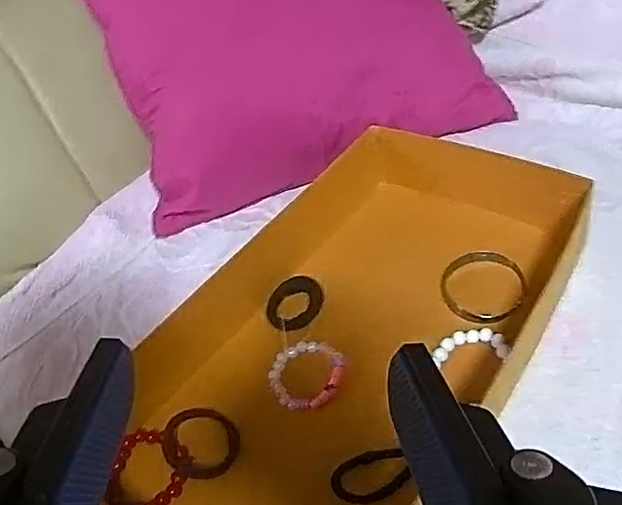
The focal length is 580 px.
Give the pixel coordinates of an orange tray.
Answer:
[574, 252]

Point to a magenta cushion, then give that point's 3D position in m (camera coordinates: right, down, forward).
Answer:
(271, 37), at (-0.034, -0.194, 0.496)

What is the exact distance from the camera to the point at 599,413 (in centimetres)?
32.0

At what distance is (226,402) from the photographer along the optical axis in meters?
0.371

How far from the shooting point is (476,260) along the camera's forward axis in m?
0.425

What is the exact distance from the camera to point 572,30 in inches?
24.56

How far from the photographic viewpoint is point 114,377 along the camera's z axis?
11.1 cm

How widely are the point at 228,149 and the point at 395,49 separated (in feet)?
0.637

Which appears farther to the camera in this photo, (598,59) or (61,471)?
(598,59)

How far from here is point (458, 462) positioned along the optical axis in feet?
0.291

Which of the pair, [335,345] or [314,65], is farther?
[314,65]

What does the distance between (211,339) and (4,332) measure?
0.699ft

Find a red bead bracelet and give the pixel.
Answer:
(150, 478)

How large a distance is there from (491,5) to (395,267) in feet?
1.273

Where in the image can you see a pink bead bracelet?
(307, 375)

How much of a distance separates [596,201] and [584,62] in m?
0.246

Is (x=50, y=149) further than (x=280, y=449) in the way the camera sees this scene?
Yes

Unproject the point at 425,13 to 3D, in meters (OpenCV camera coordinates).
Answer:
(0.125, -0.248, 0.564)

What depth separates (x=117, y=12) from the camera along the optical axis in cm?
48.8

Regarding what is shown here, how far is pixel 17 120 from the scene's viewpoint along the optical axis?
0.496 metres

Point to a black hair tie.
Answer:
(367, 475)

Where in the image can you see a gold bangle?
(483, 285)

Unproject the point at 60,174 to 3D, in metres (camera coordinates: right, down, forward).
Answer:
(-0.241, -0.073, 0.518)
